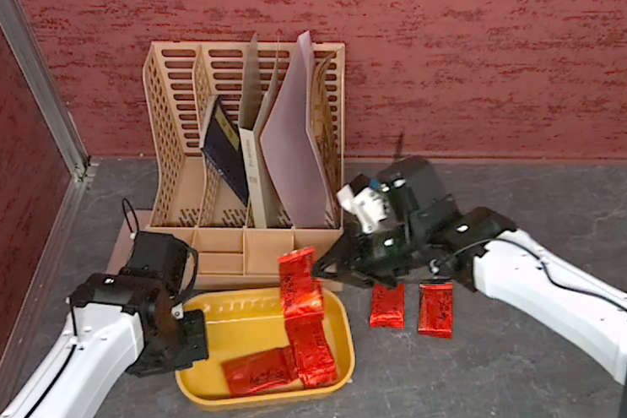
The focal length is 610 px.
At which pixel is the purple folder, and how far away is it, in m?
(289, 144), 0.967 m
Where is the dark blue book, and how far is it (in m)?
(223, 144), 1.016 m
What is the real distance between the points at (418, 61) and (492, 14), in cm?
14.8
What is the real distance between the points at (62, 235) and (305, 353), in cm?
57.0
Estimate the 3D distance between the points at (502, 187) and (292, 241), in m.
0.454
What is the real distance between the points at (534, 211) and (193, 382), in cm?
69.0
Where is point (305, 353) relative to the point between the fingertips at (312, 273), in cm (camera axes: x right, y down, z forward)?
-1.3, 12.3, 6.7
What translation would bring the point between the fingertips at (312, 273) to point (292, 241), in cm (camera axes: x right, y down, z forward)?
-4.2, -3.7, 17.2
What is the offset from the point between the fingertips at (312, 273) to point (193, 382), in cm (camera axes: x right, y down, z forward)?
-17.0, 15.7, 3.6
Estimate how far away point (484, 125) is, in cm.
120.0
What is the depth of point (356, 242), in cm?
75.3
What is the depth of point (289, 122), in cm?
95.8
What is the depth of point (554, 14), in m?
1.016
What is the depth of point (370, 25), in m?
1.032
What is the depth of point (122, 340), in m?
0.561
